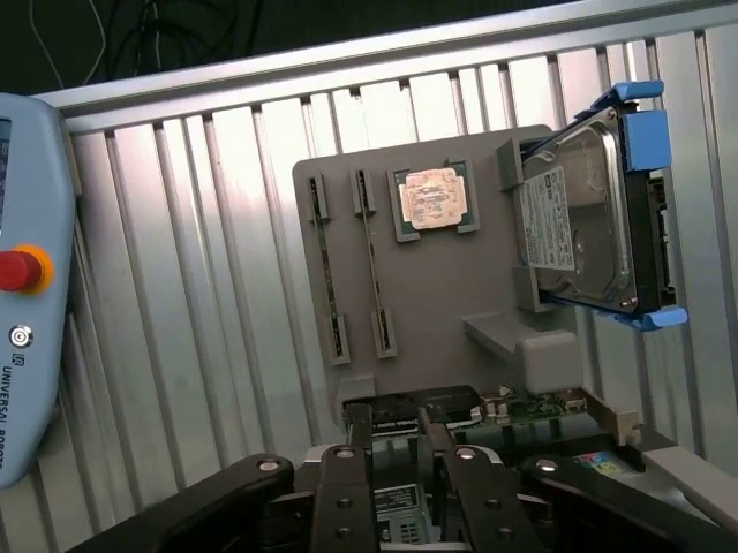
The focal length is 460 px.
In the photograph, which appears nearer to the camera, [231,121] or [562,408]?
[562,408]

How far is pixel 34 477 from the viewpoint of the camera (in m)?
0.378

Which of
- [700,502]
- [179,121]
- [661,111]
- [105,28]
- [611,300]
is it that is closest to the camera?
[661,111]

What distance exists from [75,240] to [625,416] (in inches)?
16.18

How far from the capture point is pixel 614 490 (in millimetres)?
96

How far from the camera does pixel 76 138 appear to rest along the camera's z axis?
14.18 inches

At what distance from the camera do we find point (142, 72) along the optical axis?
1.179 metres

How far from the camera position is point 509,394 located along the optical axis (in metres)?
0.322

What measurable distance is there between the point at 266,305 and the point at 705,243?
0.363m

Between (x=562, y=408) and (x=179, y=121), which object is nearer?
(x=562, y=408)

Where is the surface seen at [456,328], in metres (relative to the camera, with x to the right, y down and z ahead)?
(0.070, 0.037, 0.363)

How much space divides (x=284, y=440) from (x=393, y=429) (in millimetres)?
123

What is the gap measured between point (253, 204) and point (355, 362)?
0.151 meters

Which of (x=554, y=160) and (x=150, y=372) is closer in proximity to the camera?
(x=554, y=160)

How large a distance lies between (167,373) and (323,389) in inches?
5.08

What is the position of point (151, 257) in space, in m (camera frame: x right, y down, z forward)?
(-0.175, -0.020, 0.367)

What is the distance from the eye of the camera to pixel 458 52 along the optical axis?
14.16 inches

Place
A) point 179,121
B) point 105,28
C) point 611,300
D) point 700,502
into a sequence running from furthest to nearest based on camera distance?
point 105,28, point 179,121, point 700,502, point 611,300

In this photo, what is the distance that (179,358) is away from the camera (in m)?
0.371

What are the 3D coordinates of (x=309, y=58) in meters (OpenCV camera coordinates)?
(-0.046, -0.177, 0.357)

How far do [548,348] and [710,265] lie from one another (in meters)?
0.244

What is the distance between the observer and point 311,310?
1.209 ft

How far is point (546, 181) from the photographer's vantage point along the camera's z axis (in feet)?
0.936
